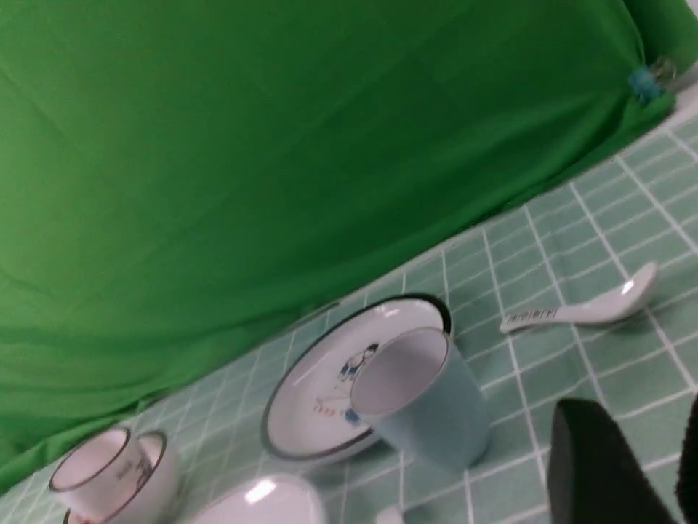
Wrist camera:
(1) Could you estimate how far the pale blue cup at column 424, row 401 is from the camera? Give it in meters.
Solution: 0.37 meters
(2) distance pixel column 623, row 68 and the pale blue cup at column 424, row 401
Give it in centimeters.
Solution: 42 centimeters
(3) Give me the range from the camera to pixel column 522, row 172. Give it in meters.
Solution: 0.67 meters
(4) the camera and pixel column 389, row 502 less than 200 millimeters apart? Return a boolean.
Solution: false
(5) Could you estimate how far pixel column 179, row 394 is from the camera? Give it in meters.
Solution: 0.80 meters
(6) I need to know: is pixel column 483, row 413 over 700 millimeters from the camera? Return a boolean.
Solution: false
